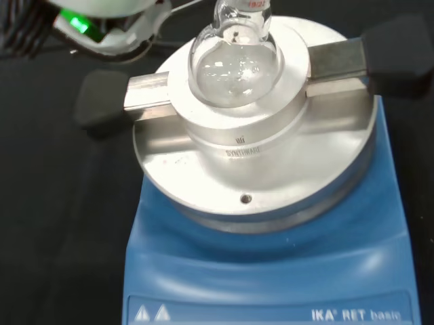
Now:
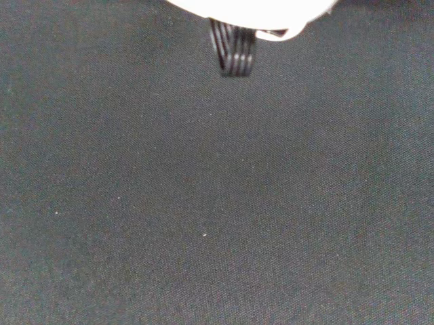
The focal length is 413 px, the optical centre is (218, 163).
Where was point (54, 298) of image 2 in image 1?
out of view
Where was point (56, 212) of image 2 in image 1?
out of view
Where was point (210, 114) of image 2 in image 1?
out of view
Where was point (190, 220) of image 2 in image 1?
out of view
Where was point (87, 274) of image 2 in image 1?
out of view
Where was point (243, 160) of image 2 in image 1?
out of view
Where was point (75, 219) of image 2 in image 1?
out of view
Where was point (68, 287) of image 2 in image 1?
out of view
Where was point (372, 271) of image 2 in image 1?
out of view
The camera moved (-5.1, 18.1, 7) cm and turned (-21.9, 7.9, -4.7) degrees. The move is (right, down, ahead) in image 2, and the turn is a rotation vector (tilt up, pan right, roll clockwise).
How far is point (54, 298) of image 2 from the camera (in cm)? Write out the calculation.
In image 1: out of view, so can't triangulate
Estimated depth ≈ 18.7 cm
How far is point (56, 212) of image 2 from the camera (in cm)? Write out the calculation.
In image 1: out of view, so can't triangulate
Estimated depth ≈ 19.3 cm
